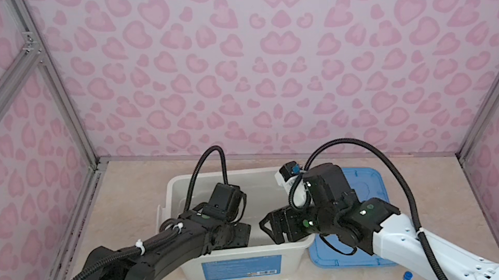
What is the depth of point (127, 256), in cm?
53.0
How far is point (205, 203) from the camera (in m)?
0.770
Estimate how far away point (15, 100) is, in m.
0.941
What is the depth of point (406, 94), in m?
1.099
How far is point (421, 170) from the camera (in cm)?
121.8
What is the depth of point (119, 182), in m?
1.187
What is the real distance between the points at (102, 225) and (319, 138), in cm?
69.1
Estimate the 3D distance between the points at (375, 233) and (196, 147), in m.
0.789
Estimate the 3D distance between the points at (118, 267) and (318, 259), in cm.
58.0
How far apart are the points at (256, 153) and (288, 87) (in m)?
0.261
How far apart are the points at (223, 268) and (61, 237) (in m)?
0.519
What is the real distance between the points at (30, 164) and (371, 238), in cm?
83.6
